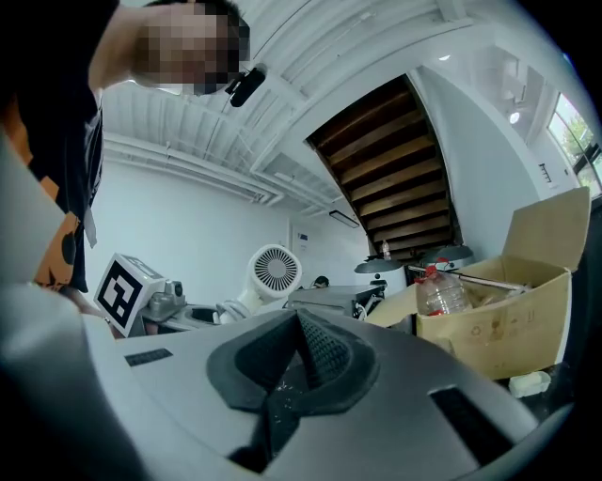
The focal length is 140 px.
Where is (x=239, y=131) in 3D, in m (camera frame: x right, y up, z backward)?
(-0.740, 1.278, -1.378)

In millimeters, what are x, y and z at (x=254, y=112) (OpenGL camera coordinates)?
(-504, 1352, -1185)

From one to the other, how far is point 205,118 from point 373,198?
91.00 inches

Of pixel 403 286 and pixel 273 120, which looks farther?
pixel 273 120

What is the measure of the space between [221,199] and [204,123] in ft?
3.656

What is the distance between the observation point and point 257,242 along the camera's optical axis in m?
2.275

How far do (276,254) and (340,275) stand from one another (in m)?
3.500

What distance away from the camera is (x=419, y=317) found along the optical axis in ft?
1.076

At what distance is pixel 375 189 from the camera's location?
5.174ft

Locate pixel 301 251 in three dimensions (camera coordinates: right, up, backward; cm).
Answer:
(-0.1, -26.3, -279.9)

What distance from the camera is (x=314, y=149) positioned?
1.491 meters

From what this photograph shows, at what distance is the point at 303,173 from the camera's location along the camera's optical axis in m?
2.176

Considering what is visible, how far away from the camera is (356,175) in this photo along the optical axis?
5.099ft

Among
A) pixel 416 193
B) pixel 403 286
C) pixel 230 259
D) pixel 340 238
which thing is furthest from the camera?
pixel 340 238

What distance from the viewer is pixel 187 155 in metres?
1.274

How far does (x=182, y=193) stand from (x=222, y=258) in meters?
1.124

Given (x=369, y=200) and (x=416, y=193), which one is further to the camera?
(x=369, y=200)

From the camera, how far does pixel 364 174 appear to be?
4.869ft

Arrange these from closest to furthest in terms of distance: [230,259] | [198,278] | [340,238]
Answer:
[198,278] < [230,259] < [340,238]

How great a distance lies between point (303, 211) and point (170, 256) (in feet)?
7.932

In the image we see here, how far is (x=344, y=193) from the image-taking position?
1.760 m

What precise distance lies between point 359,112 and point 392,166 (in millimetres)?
690

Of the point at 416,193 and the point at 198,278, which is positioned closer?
the point at 416,193
